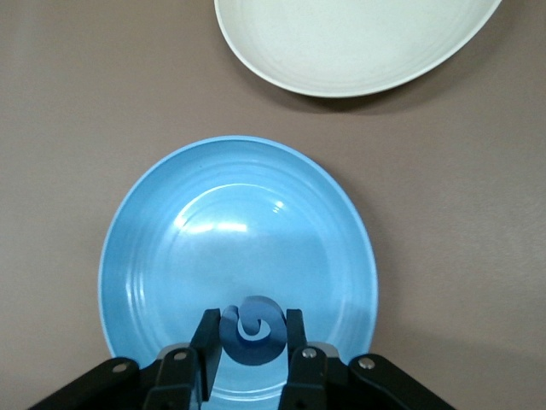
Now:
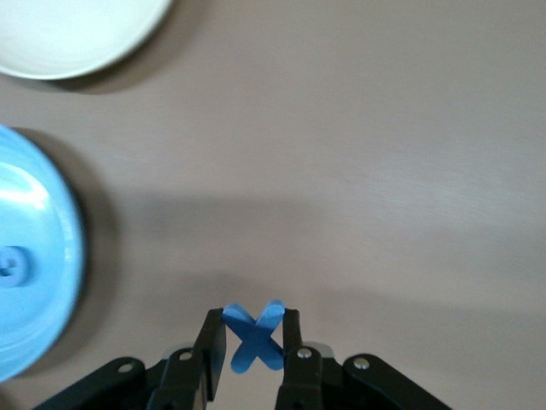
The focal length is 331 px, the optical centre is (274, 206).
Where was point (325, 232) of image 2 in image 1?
out of view
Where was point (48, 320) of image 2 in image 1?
hidden
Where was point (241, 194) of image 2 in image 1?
out of view
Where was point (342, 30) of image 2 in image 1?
out of view
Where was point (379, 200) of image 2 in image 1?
out of view
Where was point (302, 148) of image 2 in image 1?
out of view
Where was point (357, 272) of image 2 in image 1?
out of view
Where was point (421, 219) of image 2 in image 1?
out of view
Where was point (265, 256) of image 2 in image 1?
out of view
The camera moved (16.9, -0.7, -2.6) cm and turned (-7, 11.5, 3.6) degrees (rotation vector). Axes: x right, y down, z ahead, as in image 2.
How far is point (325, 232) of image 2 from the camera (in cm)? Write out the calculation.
Match in image 1: out of view, so can't triangulate
Depth: about 23.9 cm
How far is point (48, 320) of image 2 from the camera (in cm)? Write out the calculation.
Match in image 1: hidden, so can't triangulate
Depth: about 24.9 cm
